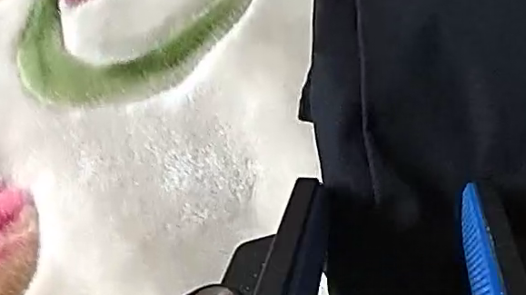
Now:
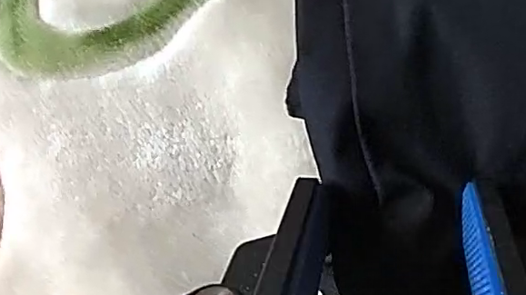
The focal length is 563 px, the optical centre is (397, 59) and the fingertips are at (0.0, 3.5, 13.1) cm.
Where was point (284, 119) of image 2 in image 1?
[299, 138]
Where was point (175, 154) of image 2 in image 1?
[201, 178]
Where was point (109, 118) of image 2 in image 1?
[137, 145]
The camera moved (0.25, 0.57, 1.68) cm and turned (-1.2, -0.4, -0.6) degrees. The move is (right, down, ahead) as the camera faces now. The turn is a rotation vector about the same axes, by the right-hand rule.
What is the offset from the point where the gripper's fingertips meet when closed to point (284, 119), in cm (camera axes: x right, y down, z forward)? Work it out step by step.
In image 1: (299, 138)
Lens distortion: small
Without the rotation = (299, 138) rotated by (1.2, 0.4, 0.6) degrees = (303, 125)
Shift in x = 303 - 284 = 19 px
Pixels from centre = 303 - 397 = -94 px
Depth = (focal length * move right - pixels from centre * move ahead) / shift = (563 * 0.25 - (-94) * 1.68) / 19 = (140.75 - (-157.92)) / 19 = 298.67 / 19 = 15.7 cm
Right of the camera = (x - centre x) * depth / focal length = (284 - 397) * 15.7 / 563 = -3.2 cm
Down from the camera = (y - centre y) * depth / focal length = (119 - 59) * 15.7 / 563 = 1.7 cm
Offset = (right, down, depth) - fingertips = (-3.2, 1.7, 15.7) - (0.0, 3.5, 13.1) = (-3.2, -1.8, 2.6) cm
If I closed now, would that point be between the fingertips? no
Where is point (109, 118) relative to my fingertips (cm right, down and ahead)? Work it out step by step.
In image 1: (137, 145)
Lens distortion: too large to triangulate
Depth by eye ~ 15.0 cm
Right of the camera ~ -8.5 cm
Down from the camera ~ 1.7 cm
Offset = (right, down, depth) - fingertips = (-8.5, 1.7, 15.0) - (0.0, 3.5, 13.1) = (-8.5, -1.8, 1.9) cm
If I closed now, would that point be between the fingertips? no
